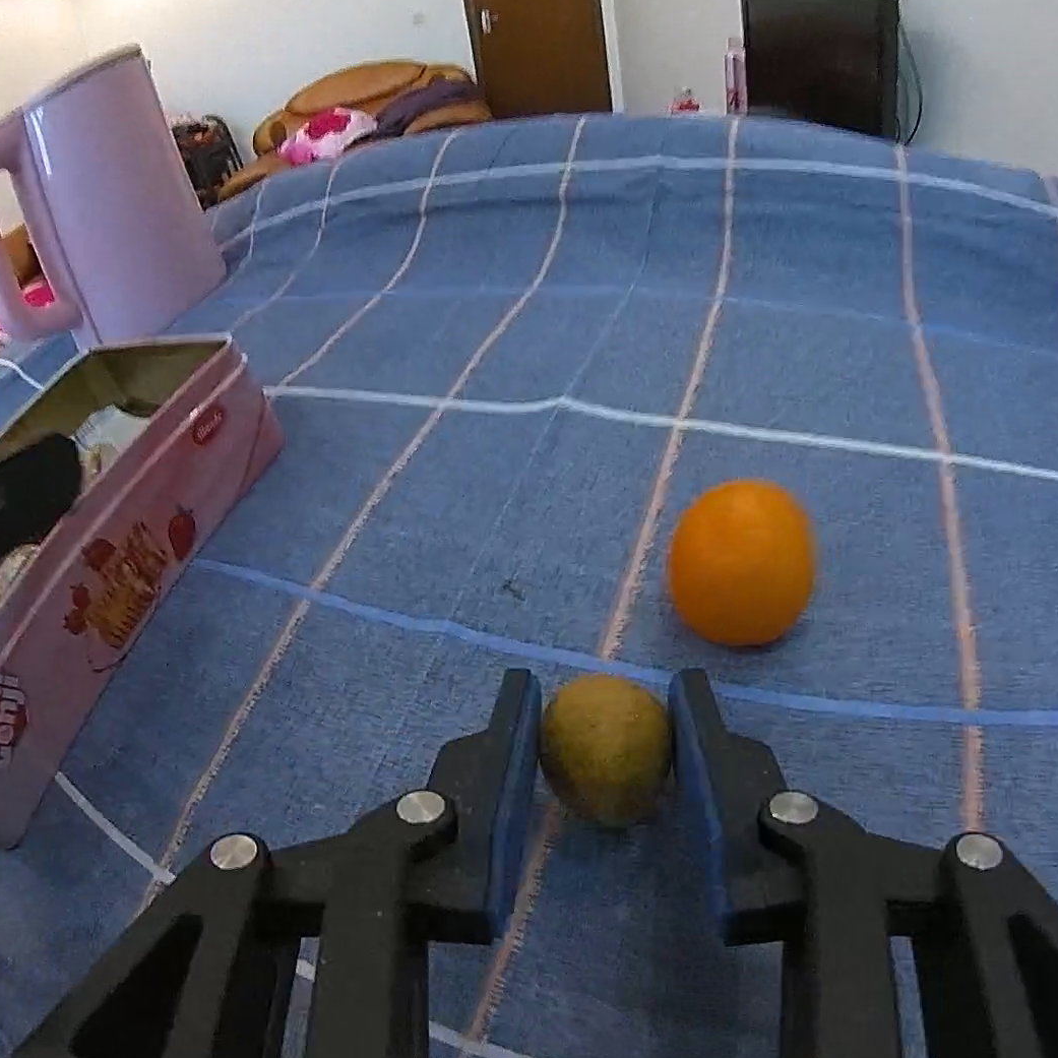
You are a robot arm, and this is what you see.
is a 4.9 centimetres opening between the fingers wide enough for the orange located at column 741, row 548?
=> yep
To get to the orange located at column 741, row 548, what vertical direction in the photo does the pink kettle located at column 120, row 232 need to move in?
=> down
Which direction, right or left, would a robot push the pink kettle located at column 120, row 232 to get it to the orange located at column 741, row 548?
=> right
